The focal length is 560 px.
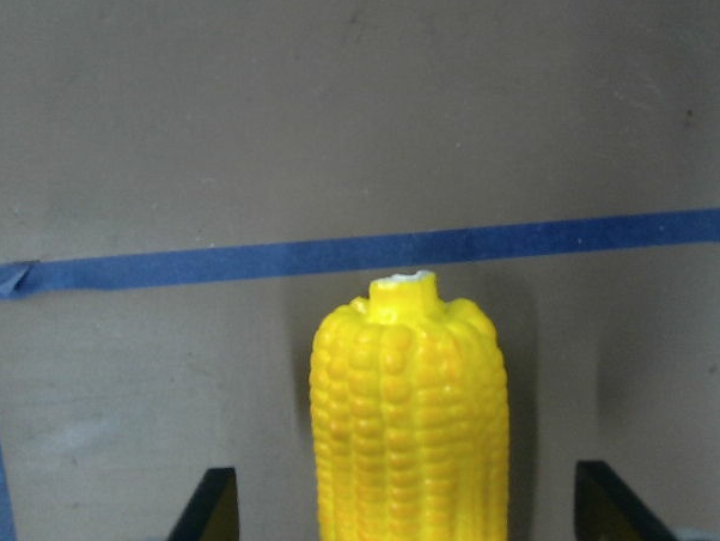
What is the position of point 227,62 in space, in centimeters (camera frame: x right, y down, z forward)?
(-3.7, -5.9, 15.8)

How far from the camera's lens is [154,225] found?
0.534 ft

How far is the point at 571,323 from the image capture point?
0.557ft

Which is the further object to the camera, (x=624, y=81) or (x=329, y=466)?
(x=624, y=81)

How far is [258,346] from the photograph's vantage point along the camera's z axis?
168 mm

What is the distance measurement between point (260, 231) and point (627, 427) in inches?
5.11

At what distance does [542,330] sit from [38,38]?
0.553 ft

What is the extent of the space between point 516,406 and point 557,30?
112 mm

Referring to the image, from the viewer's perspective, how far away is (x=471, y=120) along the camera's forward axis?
161mm

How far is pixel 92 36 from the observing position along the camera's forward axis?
15.6 centimetres

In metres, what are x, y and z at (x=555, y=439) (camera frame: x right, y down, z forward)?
(0.062, 0.053, 0.175)

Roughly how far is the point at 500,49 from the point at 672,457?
5.43 inches

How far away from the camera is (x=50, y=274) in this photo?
164mm

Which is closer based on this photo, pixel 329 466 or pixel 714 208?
pixel 329 466

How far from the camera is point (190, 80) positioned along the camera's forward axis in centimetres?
15.8

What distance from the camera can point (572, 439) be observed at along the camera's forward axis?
0.17 m

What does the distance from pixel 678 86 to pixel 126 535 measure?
217 mm

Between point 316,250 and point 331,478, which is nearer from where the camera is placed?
point 331,478

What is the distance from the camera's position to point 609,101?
162 mm

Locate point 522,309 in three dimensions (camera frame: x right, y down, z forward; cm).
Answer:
(4.9, 1.2, 16.9)
